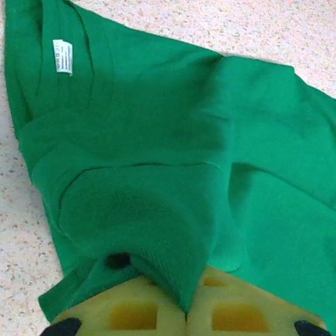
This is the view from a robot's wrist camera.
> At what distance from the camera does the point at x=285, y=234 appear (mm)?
359 millimeters
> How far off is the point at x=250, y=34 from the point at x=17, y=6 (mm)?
281 millimeters
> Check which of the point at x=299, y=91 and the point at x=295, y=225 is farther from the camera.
The point at x=299, y=91
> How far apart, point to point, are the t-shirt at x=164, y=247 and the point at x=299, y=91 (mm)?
402 millimeters
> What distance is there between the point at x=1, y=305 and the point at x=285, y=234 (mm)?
273 millimeters
